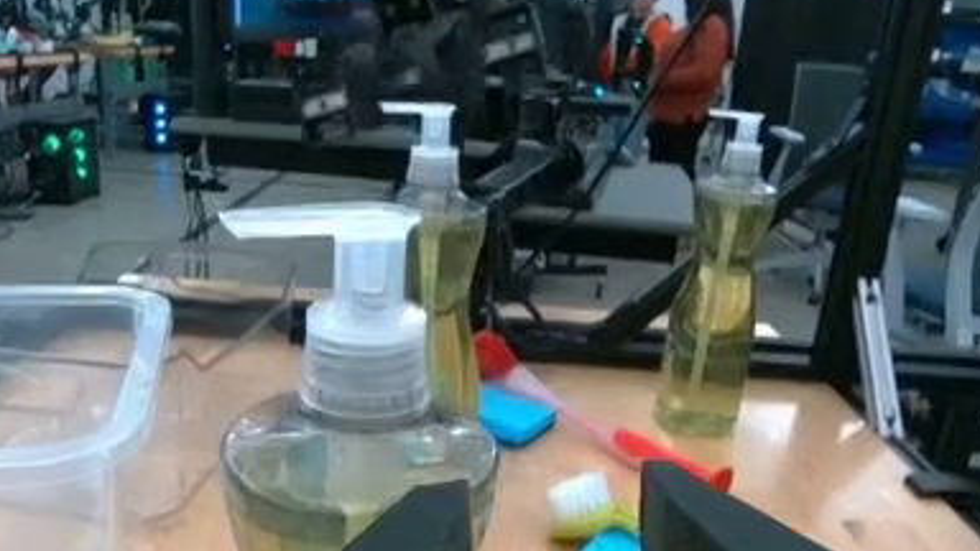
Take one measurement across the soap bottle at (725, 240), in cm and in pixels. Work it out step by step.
Actual size ≈ 25.0 cm
Endpoints: (695, 433), (745, 113)
Size in pixels = √((745 - 695)² + (433 - 113)²) = 324 px
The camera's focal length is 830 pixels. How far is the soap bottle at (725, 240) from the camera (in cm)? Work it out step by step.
Depth = focal length × actual size / size in pixels = 830 × 25.0 / 324 = 64.0 cm
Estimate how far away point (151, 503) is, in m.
0.51
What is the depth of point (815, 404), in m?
0.73
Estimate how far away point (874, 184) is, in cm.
72.9
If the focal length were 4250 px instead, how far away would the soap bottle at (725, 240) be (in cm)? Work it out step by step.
Depth = focal length × actual size / size in pixels = 4250 × 25.0 / 324 = 327.9 cm
